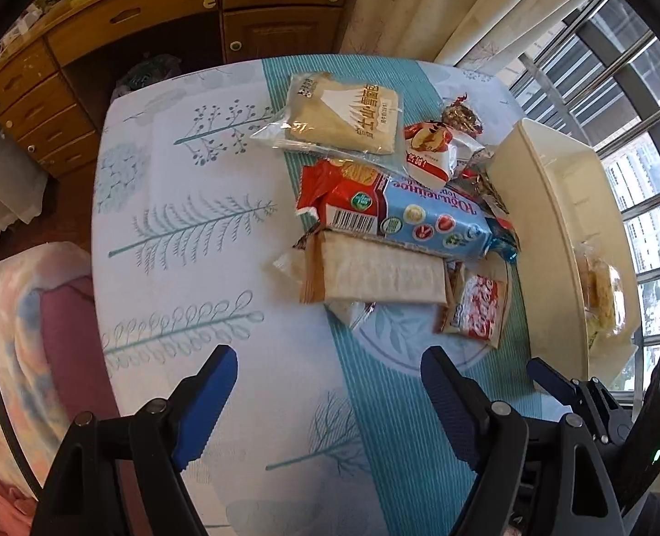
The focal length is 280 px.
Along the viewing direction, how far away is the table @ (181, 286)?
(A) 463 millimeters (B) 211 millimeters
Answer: (B) 211 millimeters
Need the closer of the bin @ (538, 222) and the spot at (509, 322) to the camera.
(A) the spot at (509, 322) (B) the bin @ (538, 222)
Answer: (B) the bin @ (538, 222)
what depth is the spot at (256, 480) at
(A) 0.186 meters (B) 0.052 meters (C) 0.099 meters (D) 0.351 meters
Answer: (A) 0.186 meters
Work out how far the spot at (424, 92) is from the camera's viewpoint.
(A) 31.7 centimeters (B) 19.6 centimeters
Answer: (A) 31.7 centimeters
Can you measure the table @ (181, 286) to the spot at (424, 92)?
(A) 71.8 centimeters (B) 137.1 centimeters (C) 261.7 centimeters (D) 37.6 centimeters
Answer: (D) 37.6 centimeters
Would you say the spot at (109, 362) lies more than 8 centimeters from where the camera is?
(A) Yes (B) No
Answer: (A) Yes
